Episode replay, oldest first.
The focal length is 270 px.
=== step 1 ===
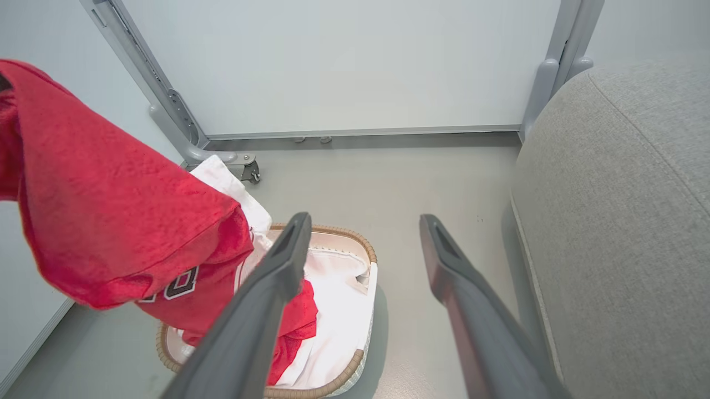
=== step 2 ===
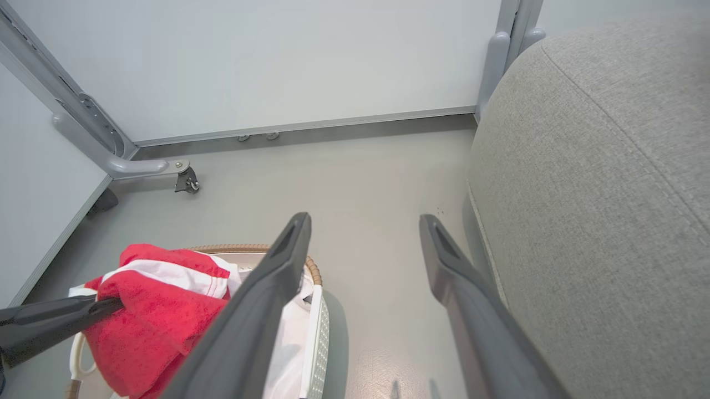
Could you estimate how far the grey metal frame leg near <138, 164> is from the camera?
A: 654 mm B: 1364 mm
A
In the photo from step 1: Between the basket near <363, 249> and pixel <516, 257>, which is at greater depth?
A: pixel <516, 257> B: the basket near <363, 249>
A
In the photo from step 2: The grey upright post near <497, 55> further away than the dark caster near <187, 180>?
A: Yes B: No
B
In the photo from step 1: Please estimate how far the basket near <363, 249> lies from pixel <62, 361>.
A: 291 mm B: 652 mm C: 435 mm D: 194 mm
B
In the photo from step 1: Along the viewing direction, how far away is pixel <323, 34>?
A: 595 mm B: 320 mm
A
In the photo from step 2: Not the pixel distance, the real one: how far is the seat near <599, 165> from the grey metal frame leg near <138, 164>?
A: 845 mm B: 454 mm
A
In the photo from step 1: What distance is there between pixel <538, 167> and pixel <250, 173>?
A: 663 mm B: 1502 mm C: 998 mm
A
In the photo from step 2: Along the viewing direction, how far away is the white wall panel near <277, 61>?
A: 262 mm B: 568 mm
B
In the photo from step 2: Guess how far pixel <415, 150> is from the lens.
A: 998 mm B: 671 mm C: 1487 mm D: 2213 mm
B
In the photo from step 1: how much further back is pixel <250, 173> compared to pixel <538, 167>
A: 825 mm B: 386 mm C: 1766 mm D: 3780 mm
B
